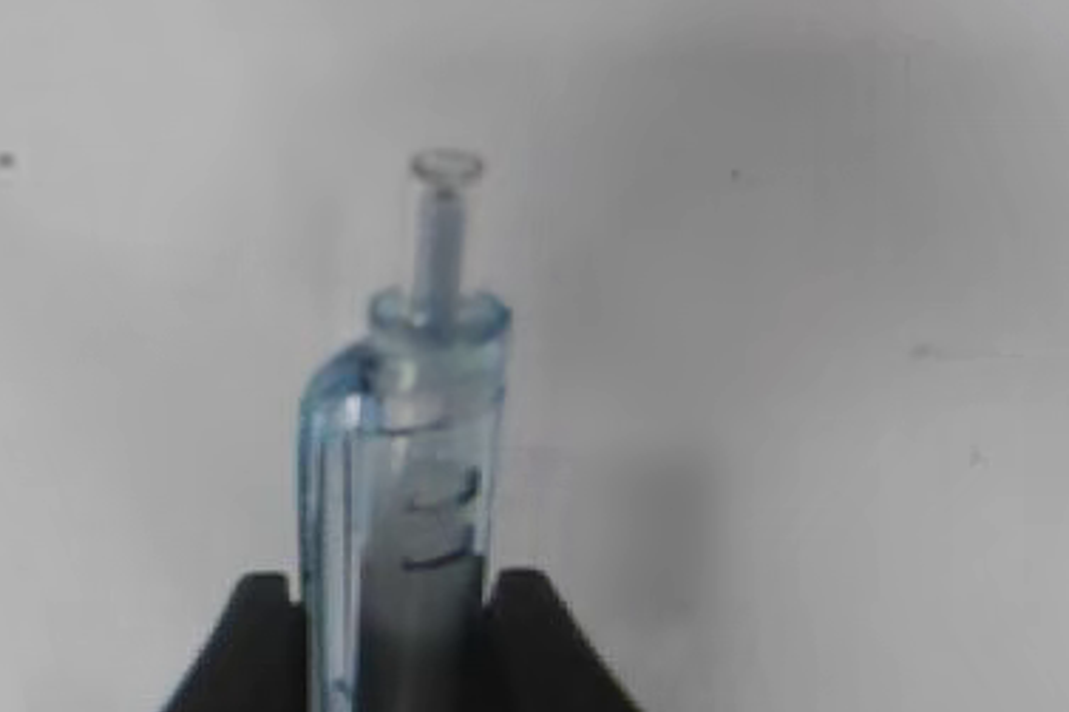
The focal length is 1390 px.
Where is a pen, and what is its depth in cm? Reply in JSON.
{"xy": [401, 415], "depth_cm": 10.5}
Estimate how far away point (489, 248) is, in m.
0.13
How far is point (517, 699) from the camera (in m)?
0.09
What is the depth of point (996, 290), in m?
0.13
